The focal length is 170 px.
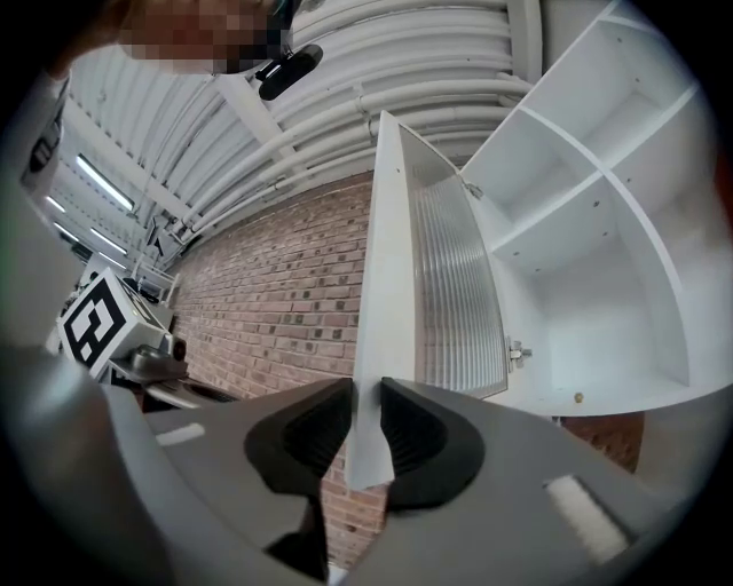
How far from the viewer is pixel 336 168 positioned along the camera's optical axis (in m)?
1.081

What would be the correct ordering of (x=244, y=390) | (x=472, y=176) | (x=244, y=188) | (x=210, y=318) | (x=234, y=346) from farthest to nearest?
(x=244, y=188) > (x=210, y=318) > (x=234, y=346) > (x=244, y=390) > (x=472, y=176)

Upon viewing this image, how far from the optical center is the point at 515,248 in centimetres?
29.4

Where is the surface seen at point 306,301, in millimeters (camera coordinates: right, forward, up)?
(-277, 765, -52)

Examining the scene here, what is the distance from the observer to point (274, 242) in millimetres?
1077

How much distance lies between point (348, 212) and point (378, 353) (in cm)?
96.0

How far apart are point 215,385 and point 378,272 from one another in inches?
49.72

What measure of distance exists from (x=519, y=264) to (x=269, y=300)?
1036mm

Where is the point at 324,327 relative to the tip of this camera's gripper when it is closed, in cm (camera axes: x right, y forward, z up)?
(-16.3, 57.1, -9.9)

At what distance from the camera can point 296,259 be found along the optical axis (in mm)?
915

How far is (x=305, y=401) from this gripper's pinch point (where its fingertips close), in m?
0.040

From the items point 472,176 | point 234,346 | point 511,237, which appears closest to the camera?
point 511,237

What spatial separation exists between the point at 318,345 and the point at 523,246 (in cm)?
70.8

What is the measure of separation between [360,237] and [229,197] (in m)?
1.447

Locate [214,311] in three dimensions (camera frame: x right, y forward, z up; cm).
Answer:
(-113.2, 103.8, -16.1)

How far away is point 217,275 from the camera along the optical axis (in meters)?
1.244

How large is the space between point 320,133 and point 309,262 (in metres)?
1.079

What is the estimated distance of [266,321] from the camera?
808mm

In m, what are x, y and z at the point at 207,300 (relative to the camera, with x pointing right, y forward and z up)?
(-1.332, 1.146, -0.085)

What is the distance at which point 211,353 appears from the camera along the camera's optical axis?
88.3cm

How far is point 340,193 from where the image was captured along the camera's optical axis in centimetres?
104.9

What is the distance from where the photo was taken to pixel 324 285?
0.765m

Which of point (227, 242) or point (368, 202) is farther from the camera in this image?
point (227, 242)

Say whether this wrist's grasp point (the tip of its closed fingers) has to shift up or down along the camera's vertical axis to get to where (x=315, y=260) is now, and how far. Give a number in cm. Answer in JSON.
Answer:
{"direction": "up", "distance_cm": 20.6}

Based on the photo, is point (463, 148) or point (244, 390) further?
point (463, 148)

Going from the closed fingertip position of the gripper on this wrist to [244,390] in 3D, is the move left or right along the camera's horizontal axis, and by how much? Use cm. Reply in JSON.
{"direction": "left", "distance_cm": 60.3}

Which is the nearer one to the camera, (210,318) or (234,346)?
(234,346)
